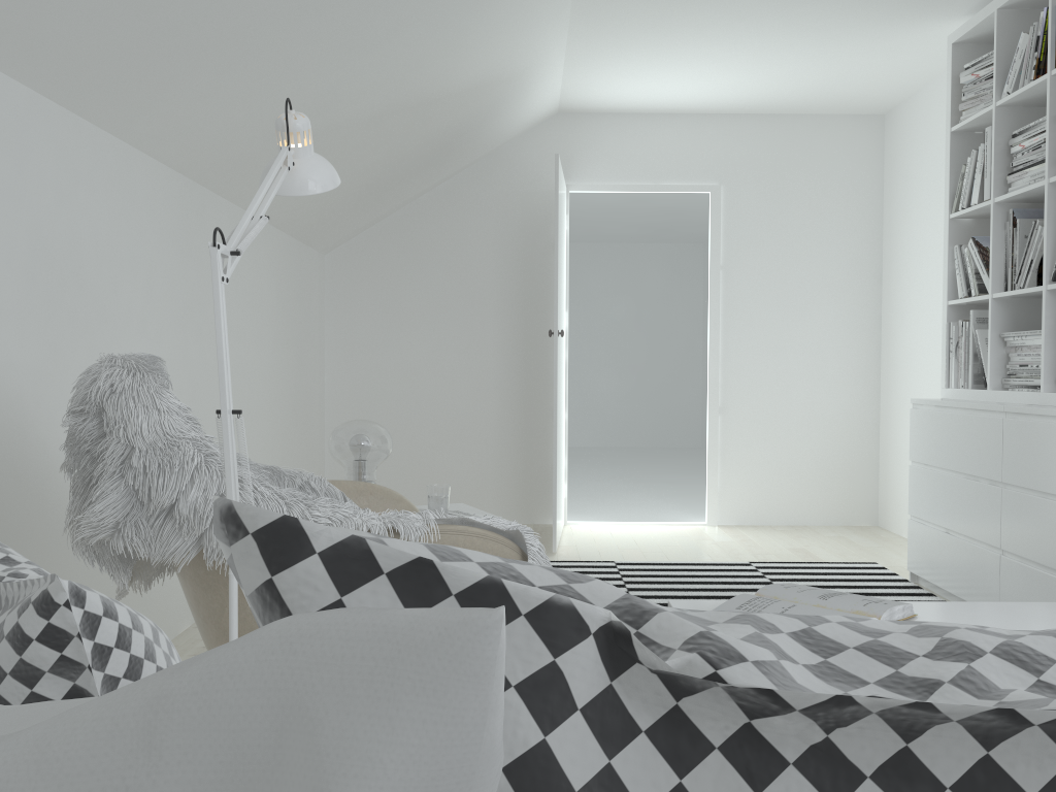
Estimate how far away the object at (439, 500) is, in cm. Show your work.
Edges: (439, 485), (439, 515)
Real span: about 8.3 cm
Apparent span = 515 - 485 = 30 px
Focal length: about 910 px
Depth = focal length * real span / apparent span = 910 * 8.3 / 30 = 251.8 cm
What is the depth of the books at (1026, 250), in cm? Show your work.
Edges: (1013, 210), (1012, 290)
Real span: about 31.3 cm
Apparent span = sqrt((1013 - 1012)^2 + (290 - 210)^2) = 80 px
Depth = focal length * real span / apparent span = 910 * 31.3 / 80 = 356.0 cm
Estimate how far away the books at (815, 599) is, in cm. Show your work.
Edges: (725, 602), (915, 612)
Real span: about 32.2 cm
Apparent span = sqrt((915 - 725)^2 + (612 - 602)^2) = 190 px
Depth = focal length * real span / apparent span = 910 * 32.2 / 190 = 154.2 cm
